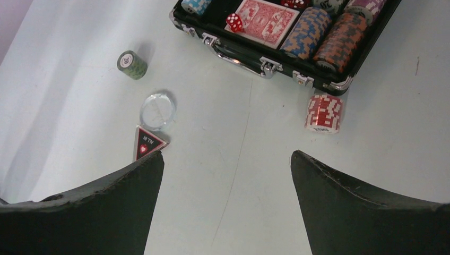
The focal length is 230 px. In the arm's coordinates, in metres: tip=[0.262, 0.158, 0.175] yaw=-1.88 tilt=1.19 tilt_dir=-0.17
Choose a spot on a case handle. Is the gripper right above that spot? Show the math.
Case handle: pixel (270, 66)
Where the gripper would land: (269, 174)
Offset right in the image ≈ 0.017 m
Offset up in the image ≈ 0.135 m
Image right, in the arm's axes = (cos(yaw), sin(yaw)) = (cos(-1.88), sin(-1.88)) = (-0.304, -0.953)
Image up, in the arm's axes = (-sin(yaw), cos(yaw)) = (0.953, -0.304)
Move = offset right * image right + offset up * image up = 0.017 * (-0.304, -0.953) + 0.135 * (0.953, -0.304) = (0.123, -0.057) m
New position = tip + move = (0.262, 0.158) + (0.123, -0.057) = (0.385, 0.101) m
Distance to move = sqrt(0.123^2 + (-0.057)^2) = 0.136 m
Lined up (within 0.02 m)? 0.136 >= 0.02, so no
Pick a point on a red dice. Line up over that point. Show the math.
Red dice: pixel (233, 18)
Where the gripper would land: (269, 174)
Offset right in the image ≈ -0.029 m
Offset up in the image ≈ 0.215 m
Image right, in the arm's axes = (cos(yaw), sin(yaw)) = (cos(-1.88), sin(-1.88)) = (-0.304, -0.953)
Image up, in the arm's axes = (-sin(yaw), cos(yaw)) = (0.953, -0.304)
Move = offset right * image right + offset up * image up = -0.029 * (-0.304, -0.953) + 0.215 * (0.953, -0.304) = (0.214, -0.038) m
New position = tip + move = (0.262, 0.158) + (0.214, -0.038) = (0.476, 0.120) m
Distance to move = sqrt(0.214^2 + (-0.038)^2) = 0.217 m
Lined up to begin with (within 0.02 m)? 0.217 >= 0.02, so no
